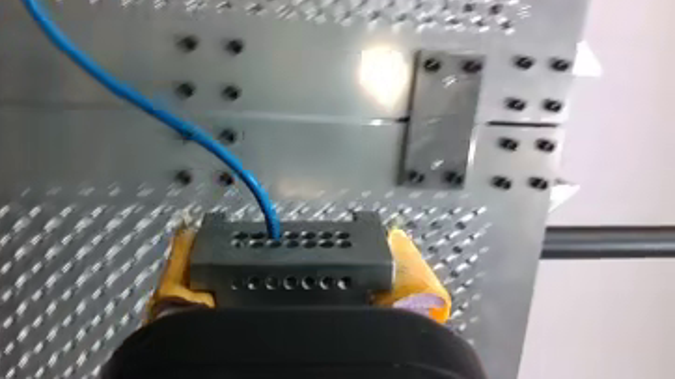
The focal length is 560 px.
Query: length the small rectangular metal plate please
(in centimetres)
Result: 9.8
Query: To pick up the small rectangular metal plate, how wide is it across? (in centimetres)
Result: 5.1
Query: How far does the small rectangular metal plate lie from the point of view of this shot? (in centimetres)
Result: 40.7
